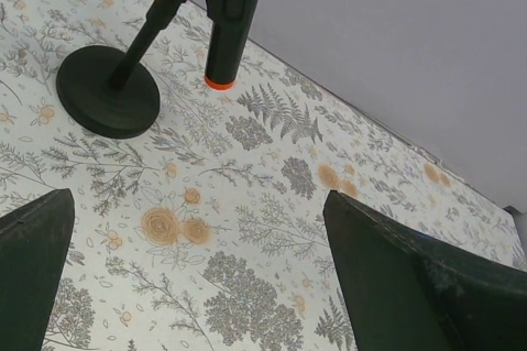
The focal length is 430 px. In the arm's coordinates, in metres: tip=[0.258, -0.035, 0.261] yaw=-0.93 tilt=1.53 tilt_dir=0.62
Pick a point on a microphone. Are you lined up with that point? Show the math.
Microphone: at (108, 91)
Where the gripper would land, going straight down: (22, 343)
Gap right in the image: about 0.021 m
Gap up in the image: about 0.245 m
Image right, in the arm's axes = (cos(yaw), sin(yaw)) = (cos(-0.93), sin(-0.93)) = (0.598, -0.802)
Image up, in the arm's axes = (-sin(yaw), cos(yaw)) = (0.802, 0.598)
Move = gap right * image right + gap up * image up = 0.021 * (0.598, -0.802) + 0.245 * (0.802, 0.598) = (0.209, 0.130) m
New position = tip + move = (0.258, -0.035) + (0.209, 0.130) = (0.467, 0.095) m
Distance to move = sqrt(0.209^2 + 0.130^2) = 0.246 m
Lined up (within 0.02 m)? 0.246 >= 0.02, so no
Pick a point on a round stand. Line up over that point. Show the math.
Round stand: at (118, 113)
Where the gripper would land, going straight down: (22, 343)
Gap right in the image: about 0.036 m
Gap up in the image: about 0.224 m
Image right, in the arm's axes = (cos(yaw), sin(yaw)) = (cos(-0.93), sin(-0.93)) = (0.598, -0.802)
Image up, in the arm's axes = (-sin(yaw), cos(yaw)) = (0.802, 0.598)
Move = gap right * image right + gap up * image up = 0.036 * (0.598, -0.802) + 0.224 * (0.802, 0.598) = (0.201, 0.105) m
New position = tip + move = (0.258, -0.035) + (0.201, 0.105) = (0.459, 0.070) m
Distance to move = sqrt(0.201^2 + 0.105^2) = 0.227 m
Already lined up (within 0.02 m)? 0.227 >= 0.02, so no
